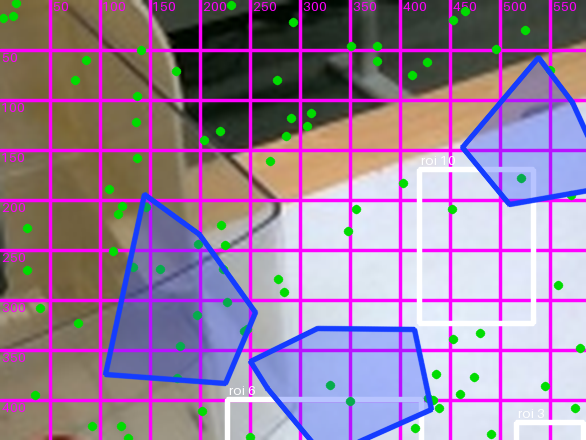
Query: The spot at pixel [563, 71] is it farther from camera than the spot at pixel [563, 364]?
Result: yes
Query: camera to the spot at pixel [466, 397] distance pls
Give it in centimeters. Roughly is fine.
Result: about 36 cm
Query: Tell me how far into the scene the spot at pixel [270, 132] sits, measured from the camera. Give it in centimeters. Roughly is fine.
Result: about 190 cm
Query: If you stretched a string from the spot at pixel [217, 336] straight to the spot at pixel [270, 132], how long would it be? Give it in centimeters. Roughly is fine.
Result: about 173 cm
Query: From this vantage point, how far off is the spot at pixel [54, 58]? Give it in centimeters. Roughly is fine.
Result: about 32 cm
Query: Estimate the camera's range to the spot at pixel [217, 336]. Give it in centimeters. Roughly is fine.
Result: about 18 cm
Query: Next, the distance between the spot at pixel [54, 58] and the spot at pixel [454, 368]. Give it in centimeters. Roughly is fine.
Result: about 20 cm
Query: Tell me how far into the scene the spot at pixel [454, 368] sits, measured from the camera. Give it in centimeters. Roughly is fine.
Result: about 37 cm
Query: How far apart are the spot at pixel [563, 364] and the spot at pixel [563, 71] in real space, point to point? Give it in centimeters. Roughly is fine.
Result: about 33 cm
